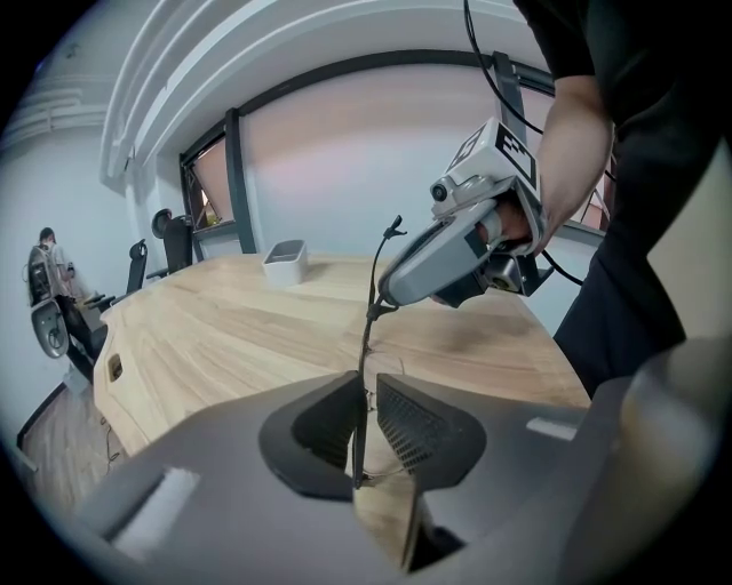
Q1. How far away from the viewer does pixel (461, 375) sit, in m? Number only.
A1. 0.165

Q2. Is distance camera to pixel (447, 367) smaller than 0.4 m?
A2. Yes.

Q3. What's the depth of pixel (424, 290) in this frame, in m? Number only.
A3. 0.110

